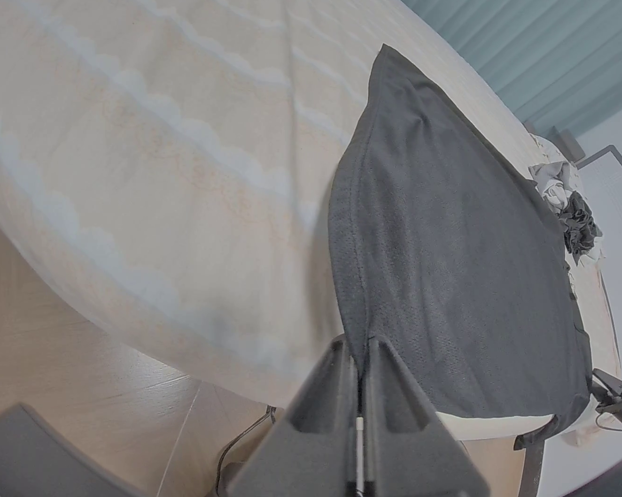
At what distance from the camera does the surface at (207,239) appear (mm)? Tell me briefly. Looks like 111 mm.
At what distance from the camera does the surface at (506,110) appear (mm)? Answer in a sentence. The surface at (506,110) sits about 824 mm away.
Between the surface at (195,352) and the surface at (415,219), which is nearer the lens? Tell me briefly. The surface at (195,352), by the look of it.
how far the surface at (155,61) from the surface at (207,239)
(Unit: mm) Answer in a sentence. It comes to 126 mm.
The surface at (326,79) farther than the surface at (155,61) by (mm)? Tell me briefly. About 74 mm.
